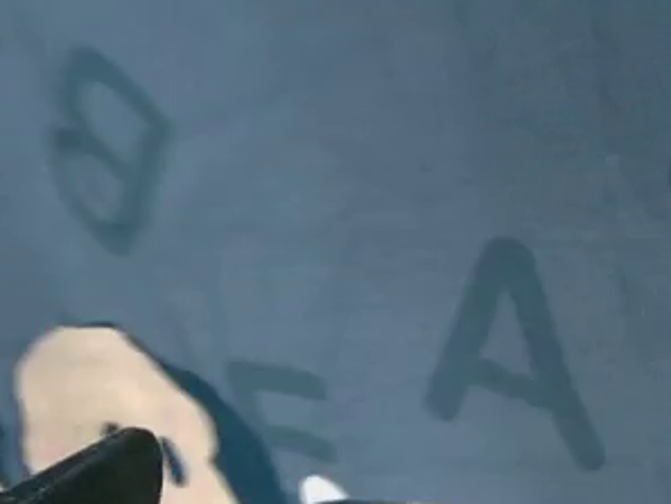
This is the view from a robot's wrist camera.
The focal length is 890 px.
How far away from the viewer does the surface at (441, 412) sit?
23.0 centimetres
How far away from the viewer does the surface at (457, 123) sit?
19.4 centimetres
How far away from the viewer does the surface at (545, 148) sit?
18.2 centimetres
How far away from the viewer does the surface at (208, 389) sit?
29.3 centimetres
